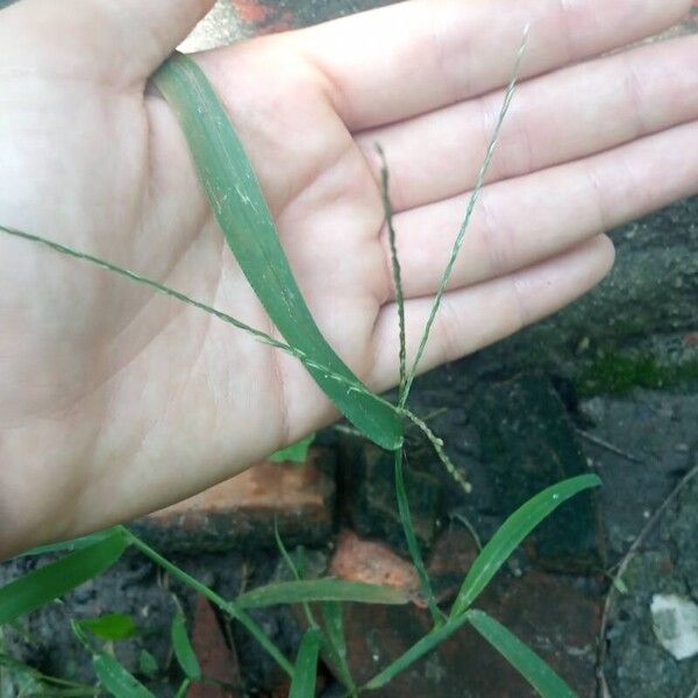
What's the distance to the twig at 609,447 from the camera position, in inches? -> The z-distance from the camera to the twig at 609,447 is 23.0 inches.
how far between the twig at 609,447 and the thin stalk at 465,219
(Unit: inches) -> distance from the twig at 609,447 to the thin stalk at 465,219 is roughly 8.6 inches
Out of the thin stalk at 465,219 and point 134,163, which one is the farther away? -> Measured from the camera, the farther of the thin stalk at 465,219 and point 134,163 is point 134,163.
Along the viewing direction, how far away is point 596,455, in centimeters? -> Relative to the camera, point 596,455 sits at a depth of 58.5 centimeters.
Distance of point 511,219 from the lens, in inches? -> The estimated depth of point 511,219 from the camera is 20.9 inches.
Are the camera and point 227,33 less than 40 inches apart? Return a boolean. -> True
